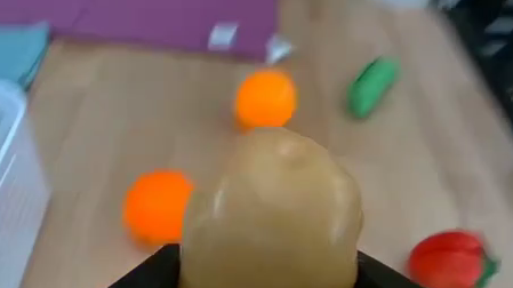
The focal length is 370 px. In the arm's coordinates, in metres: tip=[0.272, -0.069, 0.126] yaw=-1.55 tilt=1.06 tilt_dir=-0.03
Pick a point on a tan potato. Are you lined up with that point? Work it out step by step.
Tan potato: pixel (270, 244)
Going straight down, the gripper lands at: (255, 263)
Offset right in the picture ~ -0.003 m
Offset up in the picture ~ -0.016 m (measured in the arm's xy plane; from this camera angle, the point appears above the landing spot)
Picture right, in the arm's axes = (cos(yaw), sin(yaw)) = (cos(-1.55), sin(-1.55)) = (0.021, -1.000)
Picture up, in the arm's axes = (-sin(yaw), cos(yaw)) = (1.000, 0.021)
Move = offset right * picture right + offset up * picture up = -0.003 * (0.021, -1.000) + (-0.016) * (1.000, 0.021) = (-0.016, 0.003) m
New position = tip + move = (0.272, -0.069) + (-0.016, 0.003) = (0.256, -0.066) m
Length of the move = sqrt((-0.016)**2 + 0.003**2) = 0.016 m
Lined up (within 0.02 m)? 0.016 < 0.02, so yes
